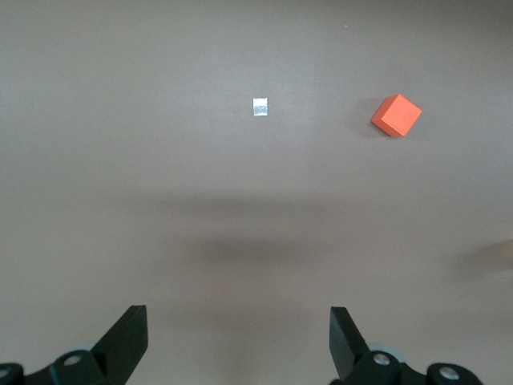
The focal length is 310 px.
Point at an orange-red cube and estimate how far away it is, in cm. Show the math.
Location: (397, 114)
Edge pixels: (385, 131), (407, 99)
Size in the image = √((407 - 385)² + (131 - 99)²) = 39 px
Physical size ≈ 6.0 cm
Distance = focal length × physical size / size in the image = 310 × 6.0 / 39 = 47.7 cm
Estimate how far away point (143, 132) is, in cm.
54.3
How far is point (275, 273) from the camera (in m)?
0.596
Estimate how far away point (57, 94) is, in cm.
52.8
